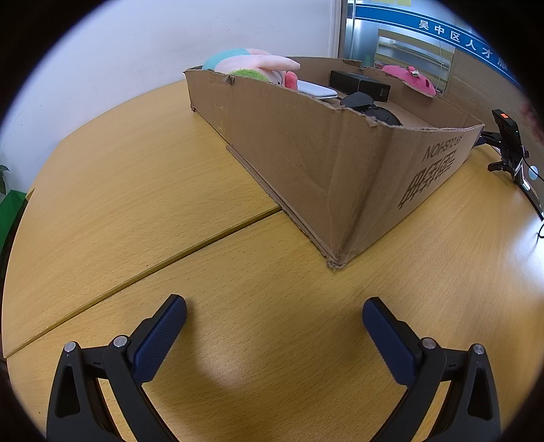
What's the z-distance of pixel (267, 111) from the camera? 10.3 cm
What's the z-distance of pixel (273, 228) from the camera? 14.1 cm
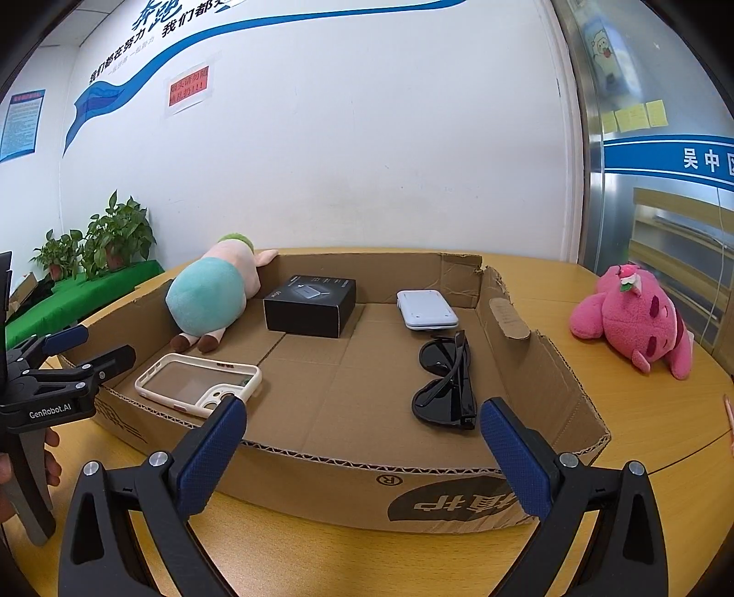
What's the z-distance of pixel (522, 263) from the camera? 70.6 cm
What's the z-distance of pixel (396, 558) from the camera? 11.6 cm
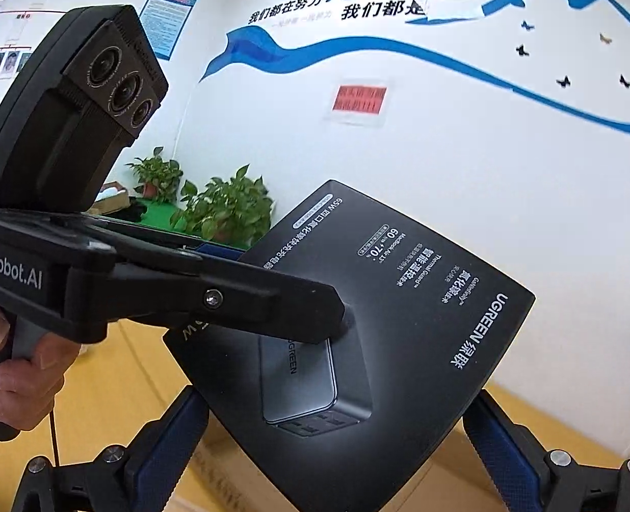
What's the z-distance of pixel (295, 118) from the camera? 133.0 cm
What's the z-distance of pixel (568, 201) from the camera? 65.4 cm
